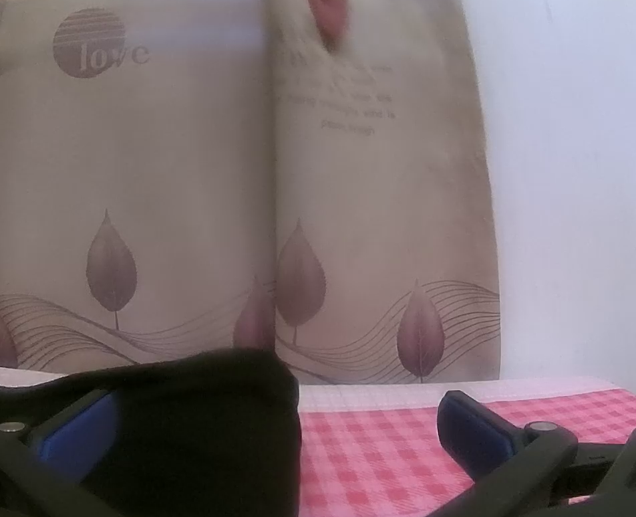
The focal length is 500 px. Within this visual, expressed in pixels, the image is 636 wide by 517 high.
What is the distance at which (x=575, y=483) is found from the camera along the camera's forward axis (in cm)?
8.1

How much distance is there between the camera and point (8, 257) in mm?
431

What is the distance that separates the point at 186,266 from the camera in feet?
1.522

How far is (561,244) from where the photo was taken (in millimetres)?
529

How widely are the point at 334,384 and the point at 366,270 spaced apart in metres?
0.114

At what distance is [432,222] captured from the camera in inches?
19.18

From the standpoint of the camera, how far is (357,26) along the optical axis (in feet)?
1.474

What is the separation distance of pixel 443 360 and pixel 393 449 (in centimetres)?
19.3

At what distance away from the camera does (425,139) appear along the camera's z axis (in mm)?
476

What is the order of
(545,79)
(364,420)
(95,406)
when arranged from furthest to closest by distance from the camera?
1. (545,79)
2. (364,420)
3. (95,406)

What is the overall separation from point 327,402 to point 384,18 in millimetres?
371

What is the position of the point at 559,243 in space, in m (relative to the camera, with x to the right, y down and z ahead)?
(0.280, -0.020, 0.529)

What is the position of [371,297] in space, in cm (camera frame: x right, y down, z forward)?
(5.1, 3.7, 47.3)

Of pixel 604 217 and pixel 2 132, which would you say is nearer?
pixel 2 132

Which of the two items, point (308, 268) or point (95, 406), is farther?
point (308, 268)

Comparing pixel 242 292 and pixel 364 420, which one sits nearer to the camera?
pixel 364 420

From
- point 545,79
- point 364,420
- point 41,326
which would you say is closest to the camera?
point 364,420

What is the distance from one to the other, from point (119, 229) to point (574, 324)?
521 millimetres

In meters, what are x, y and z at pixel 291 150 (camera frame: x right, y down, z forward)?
(-0.022, -0.092, 0.420)

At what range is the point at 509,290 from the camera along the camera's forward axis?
1.710 ft

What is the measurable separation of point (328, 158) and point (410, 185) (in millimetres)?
95

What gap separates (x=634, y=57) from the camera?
0.530 m

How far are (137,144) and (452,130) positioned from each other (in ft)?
1.013
